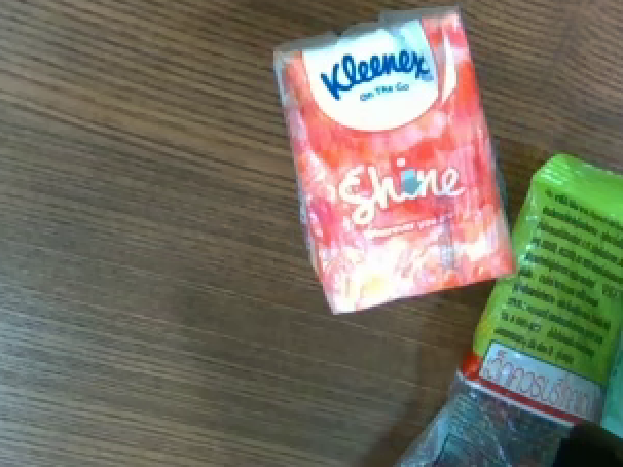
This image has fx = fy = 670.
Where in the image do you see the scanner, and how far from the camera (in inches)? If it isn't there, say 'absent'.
absent
what is distance of the surface at (x=601, y=274) to the camera
Roughly is fine.
About 8 in
Quick check: how far is the surface at (x=138, y=177) from the surface at (x=375, y=272)? Roughly is fine.
About 3 in
Kleenex pack visible?
Yep
